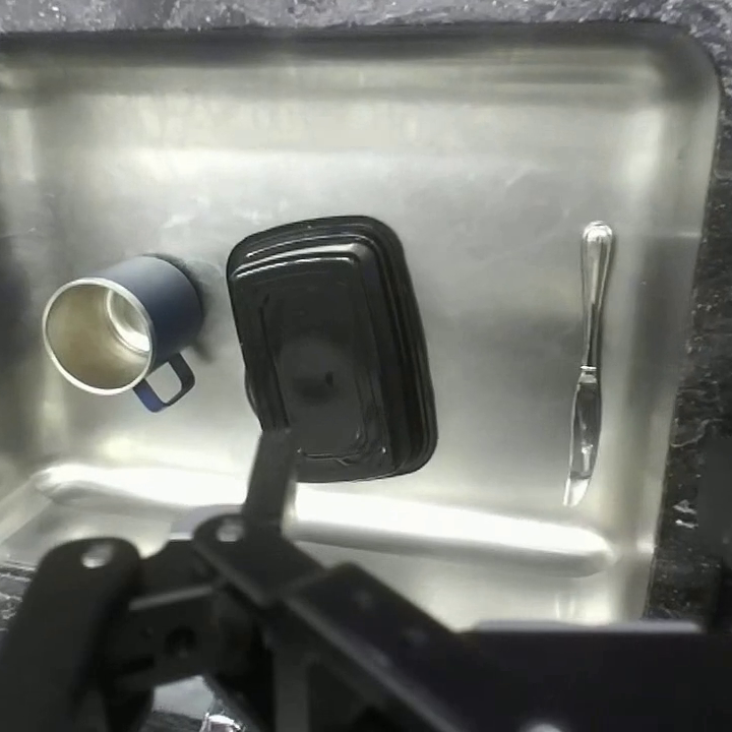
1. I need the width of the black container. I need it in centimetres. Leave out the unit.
14.4
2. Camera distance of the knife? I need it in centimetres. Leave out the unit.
57.6
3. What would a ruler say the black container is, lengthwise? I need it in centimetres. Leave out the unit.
21.5
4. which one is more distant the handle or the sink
handle
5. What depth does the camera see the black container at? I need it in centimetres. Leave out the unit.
57.8
